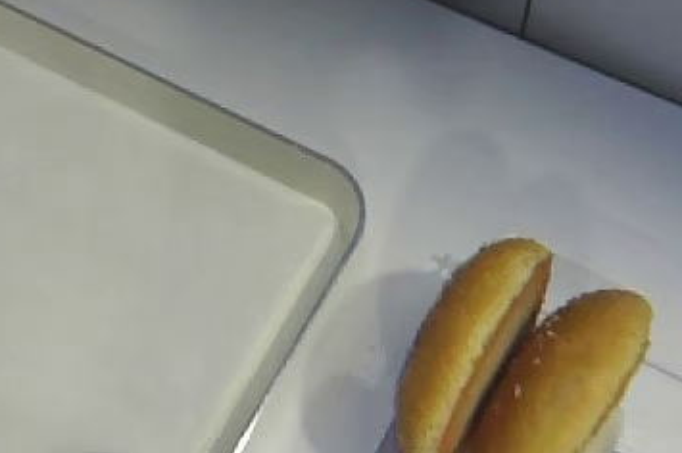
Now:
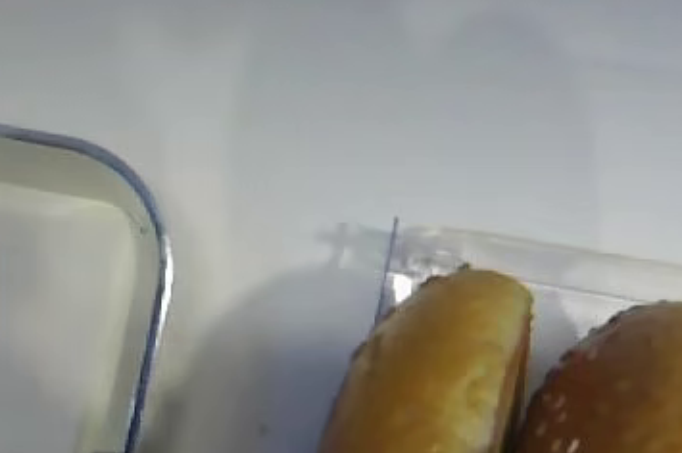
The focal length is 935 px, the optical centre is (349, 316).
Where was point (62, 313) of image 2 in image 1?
[280, 252]
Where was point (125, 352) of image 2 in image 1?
[308, 282]
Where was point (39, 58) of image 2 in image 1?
[312, 124]
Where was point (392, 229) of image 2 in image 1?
hidden
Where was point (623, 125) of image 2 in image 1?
[613, 252]
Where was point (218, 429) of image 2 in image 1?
[346, 338]
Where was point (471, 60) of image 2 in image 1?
[542, 196]
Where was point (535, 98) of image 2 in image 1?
[570, 224]
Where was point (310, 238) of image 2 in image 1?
[429, 256]
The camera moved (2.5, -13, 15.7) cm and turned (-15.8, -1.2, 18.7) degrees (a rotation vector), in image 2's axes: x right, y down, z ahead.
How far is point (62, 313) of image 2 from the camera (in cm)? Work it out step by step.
In image 1: (280, 252)
Lens distortion: small
Without the rotation = (280, 252) rotated by (15.8, 1.2, -18.7) degrees = (235, 11)
Parallax in y = 11 − 313 = -302 px
Pixels from centre = 11 − 316 = -305 px
Depth = (focal length × move down − pixels from centre × move ahead) ÷ parallax = (935 × (-13) − (-305) × 15.7) ÷ (-302) = (-12155 − (-4788.5)) ÷ (-302) = -7366.5 ÷ (-302) = 24.4 cm
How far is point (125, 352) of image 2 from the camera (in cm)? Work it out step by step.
In image 1: (308, 282)
Lens distortion: small
Without the rotation = (308, 282) rotated by (15.8, 1.2, -18.7) degrees = (273, 32)
Parallax in y = 32 − 352 = -320 px
Pixels from centre = 32 − 316 = -284 px
Depth = (focal length × move down − pixels from centre × move ahead) ÷ parallax = (935 × (-13) − (-284) × 15.7) ÷ (-320) = (-12155 − (-4458.8)) ÷ (-320) = -7696.2 ÷ (-320) = 24.1 cm
